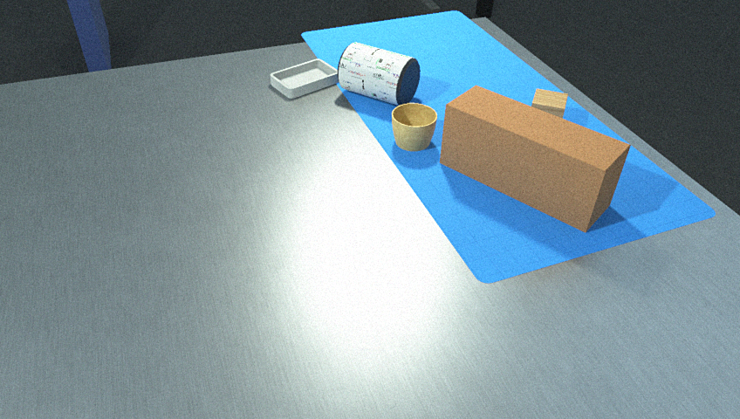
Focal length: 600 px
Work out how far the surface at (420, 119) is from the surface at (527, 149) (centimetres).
19.9

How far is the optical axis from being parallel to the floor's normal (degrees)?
50

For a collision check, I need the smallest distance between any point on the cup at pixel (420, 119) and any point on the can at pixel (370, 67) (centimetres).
4.6

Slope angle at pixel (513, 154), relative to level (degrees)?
90

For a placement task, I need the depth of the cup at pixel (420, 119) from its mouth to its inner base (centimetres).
3.9

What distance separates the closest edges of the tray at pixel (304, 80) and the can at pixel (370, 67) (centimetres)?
2.1

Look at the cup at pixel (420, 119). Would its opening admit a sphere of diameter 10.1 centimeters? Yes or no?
No

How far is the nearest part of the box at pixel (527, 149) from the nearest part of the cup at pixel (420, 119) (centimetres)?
2.8

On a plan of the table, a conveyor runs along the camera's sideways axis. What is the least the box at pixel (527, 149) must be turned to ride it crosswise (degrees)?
50

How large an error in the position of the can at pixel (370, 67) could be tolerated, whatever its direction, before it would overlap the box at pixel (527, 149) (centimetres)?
12.1

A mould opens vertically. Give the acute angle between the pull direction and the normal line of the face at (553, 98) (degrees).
0

